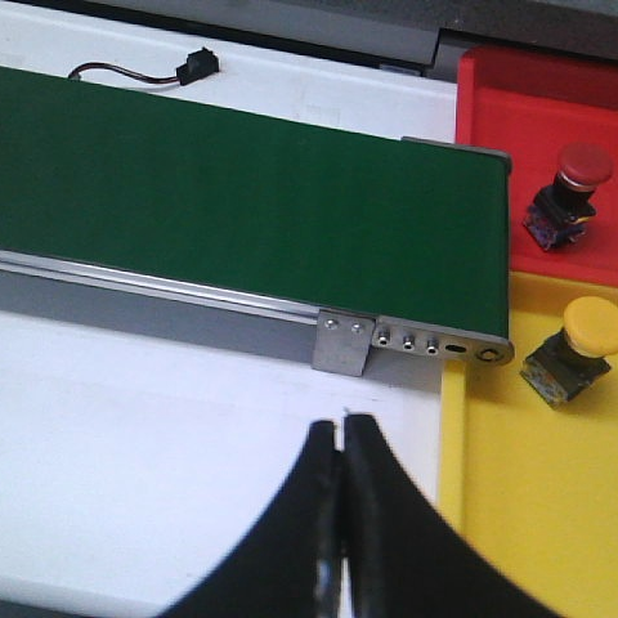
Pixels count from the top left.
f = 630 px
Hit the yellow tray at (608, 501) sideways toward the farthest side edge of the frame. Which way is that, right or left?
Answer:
left
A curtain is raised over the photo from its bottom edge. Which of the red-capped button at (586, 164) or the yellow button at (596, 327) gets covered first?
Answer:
the yellow button
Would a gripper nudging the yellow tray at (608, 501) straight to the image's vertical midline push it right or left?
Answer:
left
